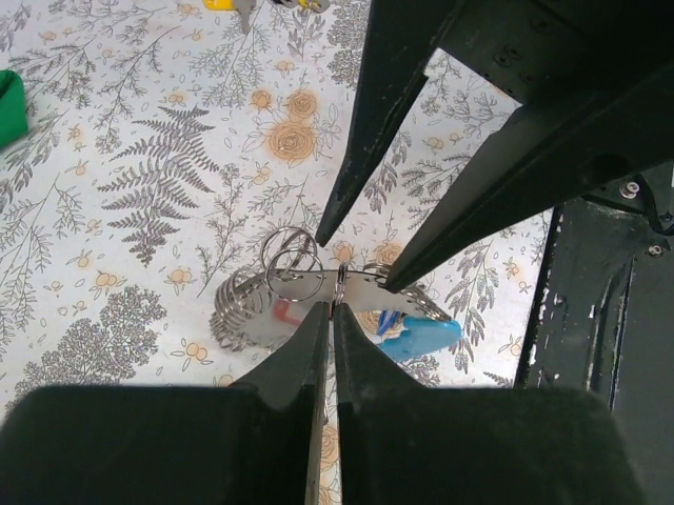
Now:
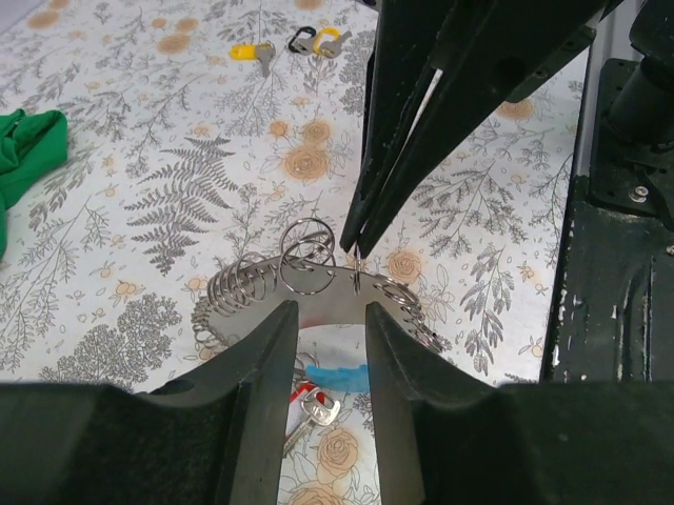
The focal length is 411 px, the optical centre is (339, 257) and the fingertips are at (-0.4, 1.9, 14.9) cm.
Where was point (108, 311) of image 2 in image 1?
[90, 304]
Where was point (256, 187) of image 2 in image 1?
[238, 169]
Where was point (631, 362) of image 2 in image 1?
[601, 361]
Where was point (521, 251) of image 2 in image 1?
[508, 247]
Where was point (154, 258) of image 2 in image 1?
[133, 246]
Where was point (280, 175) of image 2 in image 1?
[264, 154]
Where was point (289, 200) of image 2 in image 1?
[273, 184]
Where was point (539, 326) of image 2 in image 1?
[520, 325]
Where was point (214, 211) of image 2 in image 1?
[194, 195]
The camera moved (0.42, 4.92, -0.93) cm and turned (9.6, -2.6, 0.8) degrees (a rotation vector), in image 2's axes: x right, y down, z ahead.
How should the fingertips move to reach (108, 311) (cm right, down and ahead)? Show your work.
Same point in image 1: (90, 304)
Lens distortion: small
Without the rotation = (90, 304) rotated by (-9.6, 2.6, -0.8) degrees = (108, 377)
Disparity in y = 377 − 311 = 66 px
Pixels from centre = 377 − 257 = 120 px
Depth = (focal length × move down − pixels from centre × move ahead) / disparity = (411 × 4.92 − 120 × (-0.93)) / 66 = (2022.12 − (-111.6)) / 66 = 2133.72 / 66 = 32.3 cm
Right of the camera ≈ -18.3 cm
Down from the camera ≈ 4.3 cm
From the fingertips = (right, down, depth) − fingertips = (-18.3, 4.3, 32.3) − (-0.4, 1.9, 14.9) = (-17.9, 2.4, 17.4) cm
Between the fingers? no
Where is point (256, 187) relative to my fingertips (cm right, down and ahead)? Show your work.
Same point in image 1: (238, 169)
Lens distortion: small
Without the rotation = (238, 169) rotated by (-9.6, 2.6, -0.8) degrees = (259, 241)
Disparity in y = 241 − 187 = 54 px
Pixels from centre = 241 − 257 = -16 px
Depth = (focal length × move down − pixels from centre × move ahead) / disparity = (411 × 4.92 − (-16) × (-0.93)) / 54 = (2022.12 − 14.88) / 54 = 2007.24 / 54 = 37.2 cm
Right of the camera = (x − centre x) × depth / focal length = (256 − 339) × 37.2 / 411 = -7.5 cm
Down from the camera = (y − centre y) × depth / focal length = (187 − 257) × 37.2 / 411 = -6.3 cm
From the fingertips = (right, down, depth) − fingertips = (-7.5, -6.3, 37.2) − (-0.4, 1.9, 14.9) = (-7.1, -8.2, 22.3) cm
Between the fingers? no
